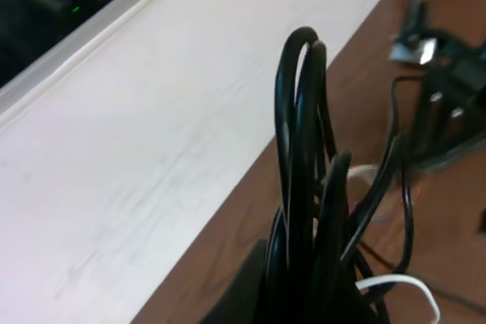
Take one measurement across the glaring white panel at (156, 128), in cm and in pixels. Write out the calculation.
True size ≈ 37.8 cm
Opposite edges: (52, 48), (233, 188)
Size in the image = √((233 - 52)² + (188 - 48)²) = 229 px
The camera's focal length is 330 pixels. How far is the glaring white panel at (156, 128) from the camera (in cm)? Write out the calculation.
Distance from the camera = focal length × true size / size in the image = 330 × 37.8 / 229 = 54.5 cm
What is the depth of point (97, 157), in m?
0.48
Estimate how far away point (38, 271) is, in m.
0.46
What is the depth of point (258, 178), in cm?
66.5
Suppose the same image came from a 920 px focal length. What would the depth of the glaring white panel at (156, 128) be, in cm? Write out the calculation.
Distance from the camera = focal length × true size / size in the image = 920 × 37.8 / 229 = 151.9 cm
